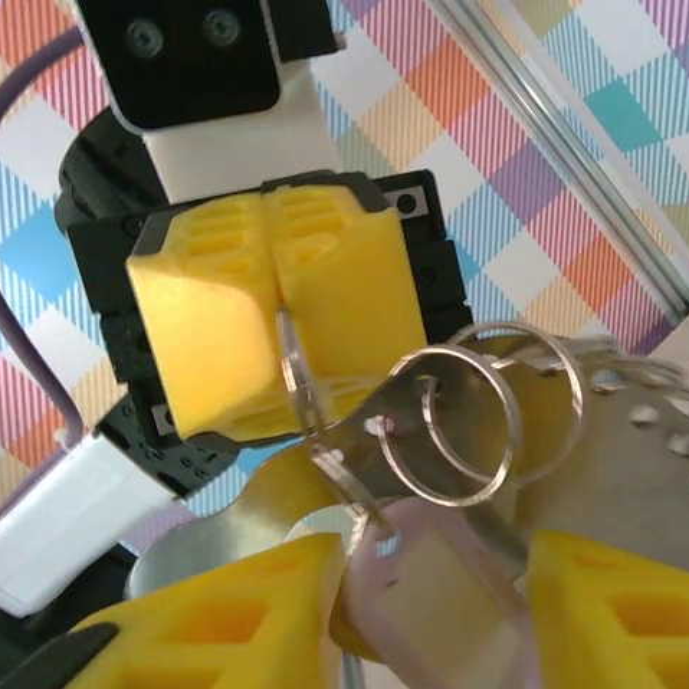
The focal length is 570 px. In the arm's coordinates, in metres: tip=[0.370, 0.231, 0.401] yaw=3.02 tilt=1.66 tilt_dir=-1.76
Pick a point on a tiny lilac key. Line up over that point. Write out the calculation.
Tiny lilac key: at (430, 600)
Going straight down, the gripper lands at: (435, 560)
Gap right in the image ≈ -0.005 m
Gap up in the image ≈ -0.004 m
Image right, in the arm's axes = (cos(yaw), sin(yaw)) = (cos(3.02), sin(3.02)) = (-0.993, 0.121)
Image up, in the arm's axes = (-sin(yaw), cos(yaw)) = (-0.121, -0.993)
Move = gap right × image right + gap up × image up = -0.005 × (-0.993, 0.121) + (-0.004) × (-0.121, -0.993) = (0.005, 0.003) m
Goal = tip + move = (0.370, 0.231) + (0.005, 0.003) = (0.375, 0.234) m
Distance to move = √(0.005² + 0.003²) = 0.006 m
Lined up before the move (within 0.02 m)? 0.006 < 0.02, so yes
